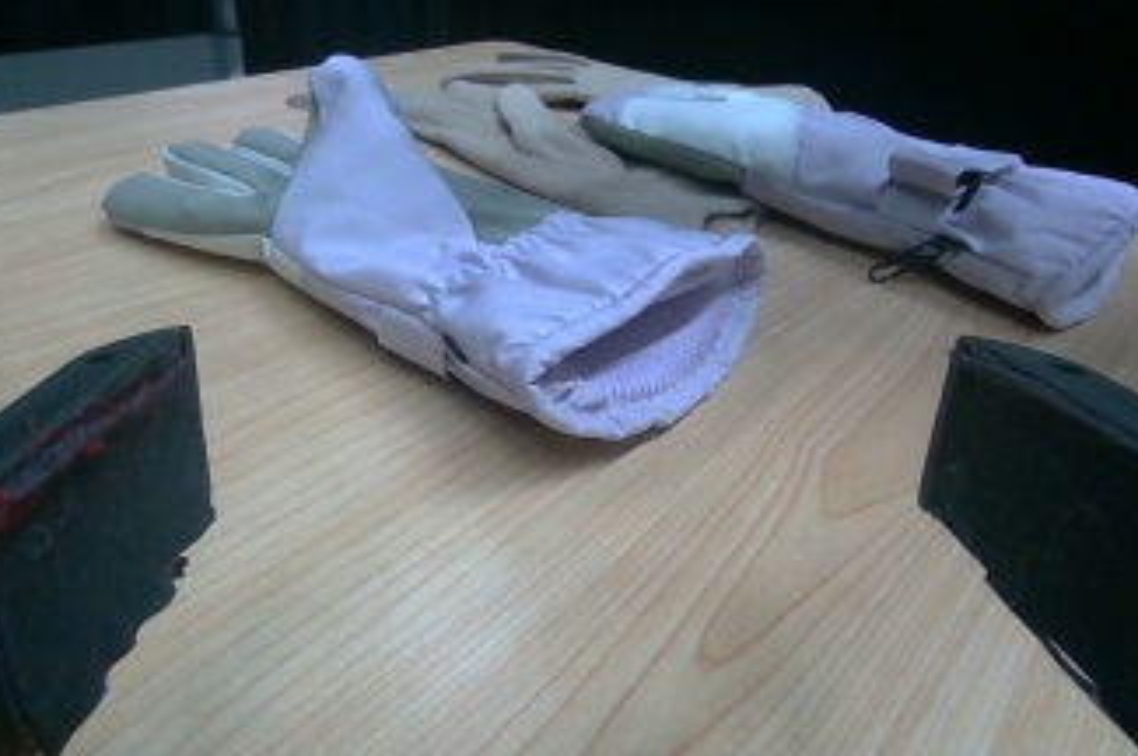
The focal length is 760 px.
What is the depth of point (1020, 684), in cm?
14.9
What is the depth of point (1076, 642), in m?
0.072
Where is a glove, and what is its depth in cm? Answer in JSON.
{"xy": [1020, 225], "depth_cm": 27.7}
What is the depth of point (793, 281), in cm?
29.8
